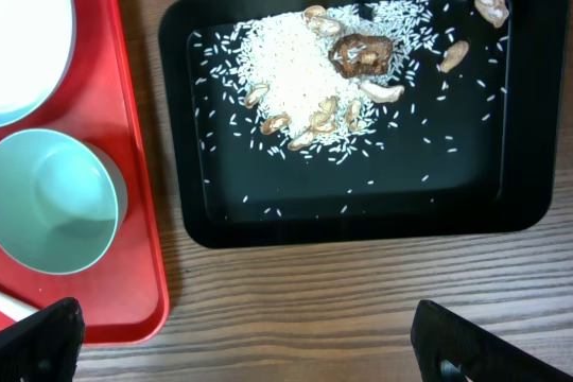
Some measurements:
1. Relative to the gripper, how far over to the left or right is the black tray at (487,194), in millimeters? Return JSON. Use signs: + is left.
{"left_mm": -196}
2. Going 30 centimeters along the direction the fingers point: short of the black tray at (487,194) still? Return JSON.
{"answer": false}
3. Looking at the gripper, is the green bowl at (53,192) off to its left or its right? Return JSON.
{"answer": "left"}
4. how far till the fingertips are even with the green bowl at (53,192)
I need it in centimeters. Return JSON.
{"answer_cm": 21.5}
